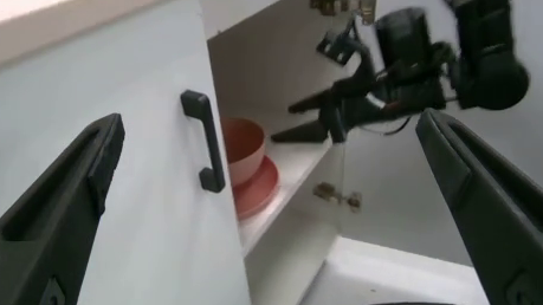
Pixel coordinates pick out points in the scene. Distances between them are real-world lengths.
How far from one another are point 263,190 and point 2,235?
51.0 cm

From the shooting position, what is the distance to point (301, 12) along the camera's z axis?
0.667 meters

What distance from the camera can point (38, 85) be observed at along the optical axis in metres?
0.182

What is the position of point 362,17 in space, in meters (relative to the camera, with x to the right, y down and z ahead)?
(0.147, -0.218, 0.628)

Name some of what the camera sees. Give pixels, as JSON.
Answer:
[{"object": "bowl", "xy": [246, 149]}]

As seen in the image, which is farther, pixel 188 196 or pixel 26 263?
pixel 188 196

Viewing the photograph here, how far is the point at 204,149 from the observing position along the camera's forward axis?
331 mm

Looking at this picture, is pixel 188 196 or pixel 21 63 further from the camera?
pixel 188 196

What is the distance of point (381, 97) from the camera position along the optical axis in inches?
18.79

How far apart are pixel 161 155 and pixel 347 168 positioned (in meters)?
0.573

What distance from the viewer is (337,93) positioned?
1.636 ft

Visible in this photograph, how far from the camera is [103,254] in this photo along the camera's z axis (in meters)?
0.247

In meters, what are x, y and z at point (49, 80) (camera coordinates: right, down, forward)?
(-0.112, -0.036, 0.187)

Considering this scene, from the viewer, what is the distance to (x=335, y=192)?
2.765ft

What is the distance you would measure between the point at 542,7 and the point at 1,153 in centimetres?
66.0

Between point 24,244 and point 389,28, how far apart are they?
0.436 m

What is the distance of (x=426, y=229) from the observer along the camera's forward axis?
820 mm

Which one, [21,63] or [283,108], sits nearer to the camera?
[21,63]
